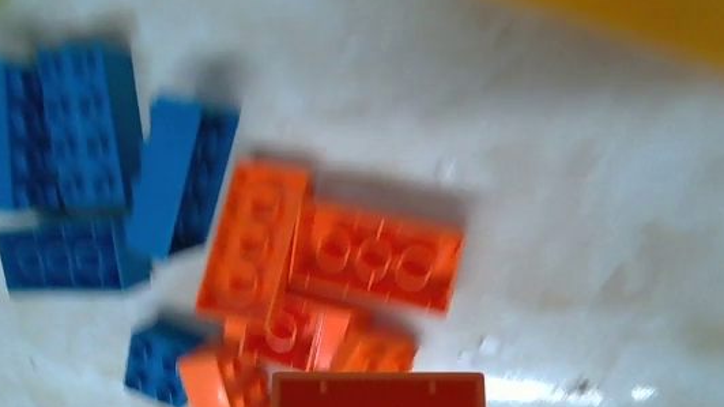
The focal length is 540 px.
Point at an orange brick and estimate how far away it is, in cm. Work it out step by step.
Location: (353, 252)
Endpoints: (296, 243), (455, 275)
Apparent span = sqrt((455 - 296)**2 + (275 - 243)**2) = 162 px
True span ~ 6.3 cm
Depth = focal length * true span / apparent span = 540 * 6.3 / 162 = 21.0 cm
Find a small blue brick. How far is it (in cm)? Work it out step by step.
Location: (157, 347)
Endpoints: (151, 398), (171, 323)
Apparent span = sqrt((171 - 151)**2 + (398 - 323)**2) = 78 px
True span ~ 3.5 cm
Depth = focal length * true span / apparent span = 540 * 3.5 / 78 = 24.2 cm
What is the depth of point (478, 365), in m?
0.227
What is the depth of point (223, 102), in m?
0.225
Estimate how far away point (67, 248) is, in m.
0.236
